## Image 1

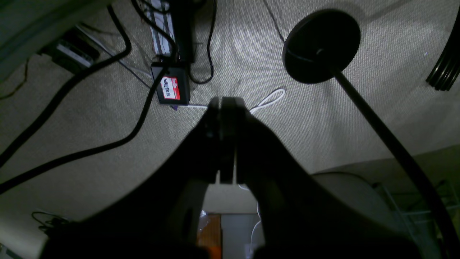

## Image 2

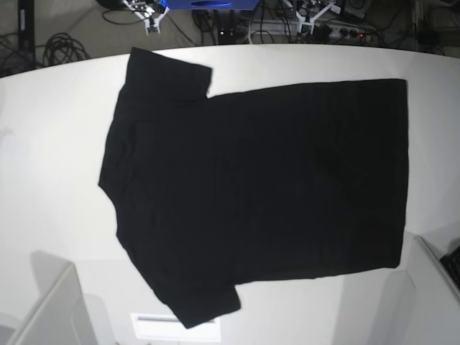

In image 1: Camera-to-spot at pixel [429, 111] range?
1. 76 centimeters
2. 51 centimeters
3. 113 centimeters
1.
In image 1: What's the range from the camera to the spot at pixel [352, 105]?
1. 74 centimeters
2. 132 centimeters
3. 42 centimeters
1.
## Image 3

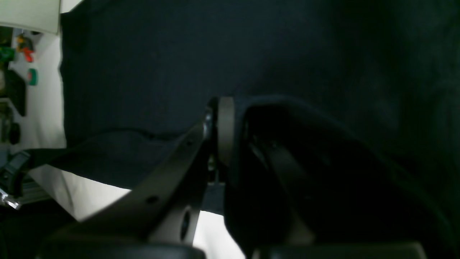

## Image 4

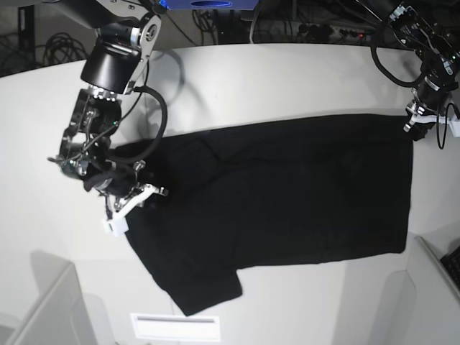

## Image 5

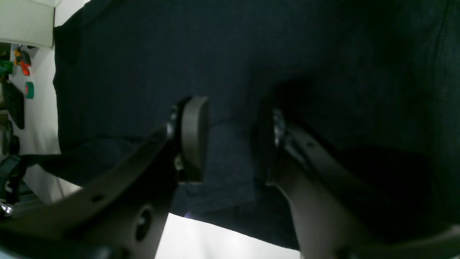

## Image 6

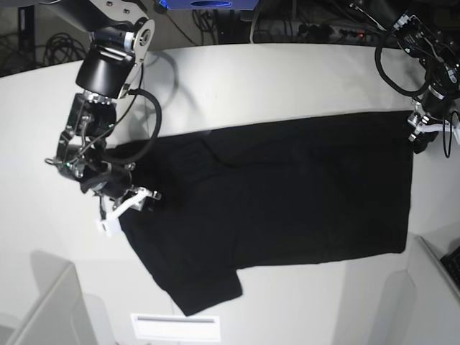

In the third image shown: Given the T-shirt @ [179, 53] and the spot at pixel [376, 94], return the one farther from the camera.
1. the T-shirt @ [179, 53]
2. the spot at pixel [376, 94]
1.
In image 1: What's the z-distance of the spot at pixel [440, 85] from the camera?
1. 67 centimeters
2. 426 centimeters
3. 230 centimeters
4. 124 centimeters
1.
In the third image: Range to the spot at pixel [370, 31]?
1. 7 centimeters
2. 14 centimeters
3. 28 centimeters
2.
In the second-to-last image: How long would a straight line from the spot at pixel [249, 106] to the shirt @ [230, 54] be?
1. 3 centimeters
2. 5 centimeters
2.
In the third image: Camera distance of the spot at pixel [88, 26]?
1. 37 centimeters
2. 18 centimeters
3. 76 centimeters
1.
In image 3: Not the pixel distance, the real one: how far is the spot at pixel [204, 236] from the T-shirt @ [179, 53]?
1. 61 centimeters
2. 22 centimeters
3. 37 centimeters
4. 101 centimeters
2.
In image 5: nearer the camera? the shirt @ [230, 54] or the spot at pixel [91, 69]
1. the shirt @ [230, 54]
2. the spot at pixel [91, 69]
1.
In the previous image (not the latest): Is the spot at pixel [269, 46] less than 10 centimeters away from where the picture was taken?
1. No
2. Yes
1.
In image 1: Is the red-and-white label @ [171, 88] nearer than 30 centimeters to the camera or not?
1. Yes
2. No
2.
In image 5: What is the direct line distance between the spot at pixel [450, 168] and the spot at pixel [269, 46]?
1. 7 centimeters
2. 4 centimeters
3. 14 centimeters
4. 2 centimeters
3.
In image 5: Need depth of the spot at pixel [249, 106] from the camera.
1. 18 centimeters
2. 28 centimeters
1.
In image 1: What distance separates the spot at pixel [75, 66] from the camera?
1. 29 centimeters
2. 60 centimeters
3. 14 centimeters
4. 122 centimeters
2.
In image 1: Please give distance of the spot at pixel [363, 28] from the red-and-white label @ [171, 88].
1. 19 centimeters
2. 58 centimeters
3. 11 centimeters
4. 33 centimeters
2.
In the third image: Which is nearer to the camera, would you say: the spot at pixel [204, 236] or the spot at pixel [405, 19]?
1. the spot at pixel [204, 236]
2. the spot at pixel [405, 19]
2.
